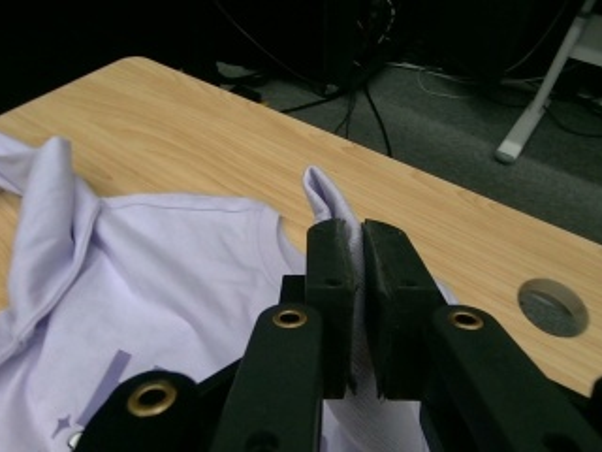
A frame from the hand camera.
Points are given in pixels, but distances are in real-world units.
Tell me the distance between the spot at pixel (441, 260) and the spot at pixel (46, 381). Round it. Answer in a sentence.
The 3D distance between the spot at pixel (441, 260) and the spot at pixel (46, 381) comes to 0.28 m.

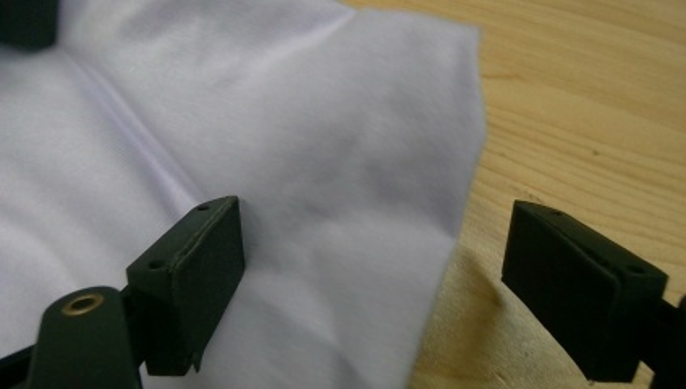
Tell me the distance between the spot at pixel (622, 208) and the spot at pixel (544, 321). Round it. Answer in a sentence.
The 3D distance between the spot at pixel (622, 208) and the spot at pixel (544, 321) comes to 0.07 m.

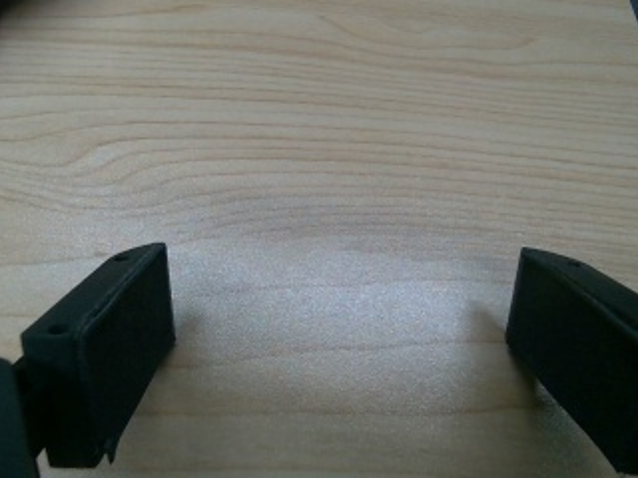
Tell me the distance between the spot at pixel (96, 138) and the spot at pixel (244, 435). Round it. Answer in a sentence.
The 3D distance between the spot at pixel (96, 138) and the spot at pixel (244, 435) comes to 0.10 m.

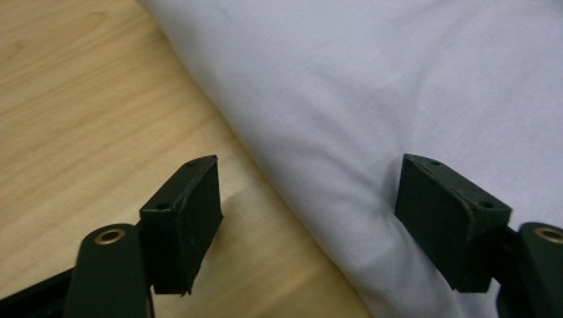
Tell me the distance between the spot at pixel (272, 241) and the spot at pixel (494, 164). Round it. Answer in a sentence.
The 3D distance between the spot at pixel (272, 241) and the spot at pixel (494, 164) comes to 0.09 m.

